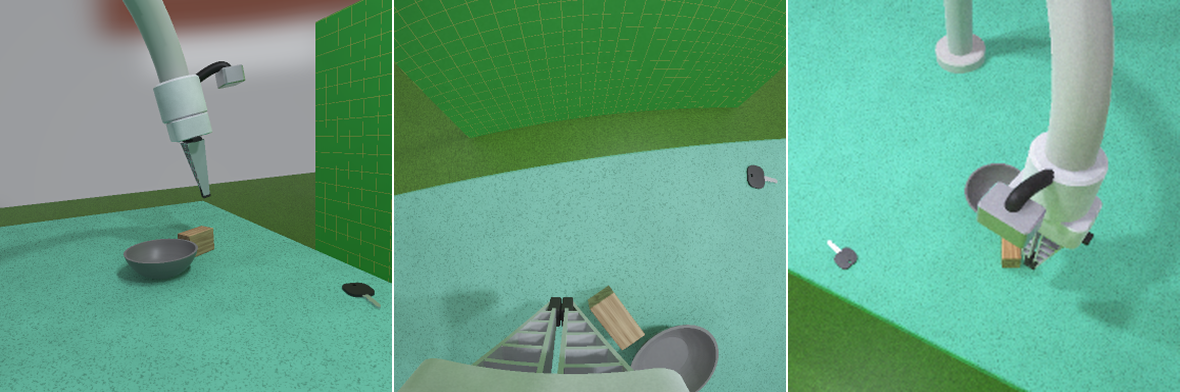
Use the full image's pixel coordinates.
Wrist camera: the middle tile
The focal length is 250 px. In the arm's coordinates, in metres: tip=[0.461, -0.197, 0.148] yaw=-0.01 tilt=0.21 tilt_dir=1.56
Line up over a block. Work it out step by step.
Block: at (614, 317)
Going straight down, the gripper lands at: (566, 284)
Gap right in the image ≈ 0.040 m
Gap up in the image ≈ -0.024 m
Image right, in the arm's axes = (cos(yaw), sin(yaw)) = (cos(-0.01), sin(-0.01)) = (1.000, -0.010)
Image up, in the arm's axes = (-sin(yaw), cos(yaw)) = (0.010, 1.000)
Move = gap right × image right + gap up × image up = 0.040 × (1.000, -0.010) + (-0.024) × (0.010, 1.000) = (0.040, -0.024) m
Target = tip + move = (0.461, -0.197) + (0.040, -0.024) = (0.501, -0.221) m
Length of the move = √(0.040² + (-0.024)²) = 0.047 m
Lined up before moving (within 0.02 m)? 0.047 ≥ 0.02, so no
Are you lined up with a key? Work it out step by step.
Key: at (758, 177)
Going straight down, the gripper lands at: (566, 284)
Gap right in the image ≈ 0.224 m
Gap up in the image ≈ 0.105 m
Image right, in the arm's axes = (cos(yaw), sin(yaw)) = (cos(-0.01), sin(-0.01)) = (1.000, -0.010)
Image up, in the arm's axes = (-sin(yaw), cos(yaw)) = (0.010, 1.000)
Move = gap right × image right + gap up × image up = 0.224 × (1.000, -0.010) + 0.105 × (0.010, 1.000) = (0.225, 0.103) m
Target = tip + move = (0.461, -0.197) + (0.225, 0.103) = (0.686, -0.094) m
Length of the move = √(0.225² + 0.103²) = 0.247 m
Lined up (within 0.02 m)? 0.247 ≥ 0.02, so no
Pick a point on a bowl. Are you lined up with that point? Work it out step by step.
Bowl: at (681, 354)
Going straight down, the gripper lands at: (566, 284)
Gap right in the image ≈ 0.118 m
Gap up in the image ≈ -0.084 m
Image right, in the arm's axes = (cos(yaw), sin(yaw)) = (cos(-0.01), sin(-0.01)) = (1.000, -0.010)
Image up, in the arm's axes = (-sin(yaw), cos(yaw)) = (0.010, 1.000)
Move = gap right × image right + gap up × image up = 0.118 × (1.000, -0.010) + (-0.084) × (0.010, 1.000) = (0.117, -0.085) m
Target = tip + move = (0.461, -0.197) + (0.117, -0.085) = (0.578, -0.282) m
Length of the move = √(0.117² + (-0.085)²) = 0.145 m
Lined up (within 0.02 m)? 0.145 ≥ 0.02, so no
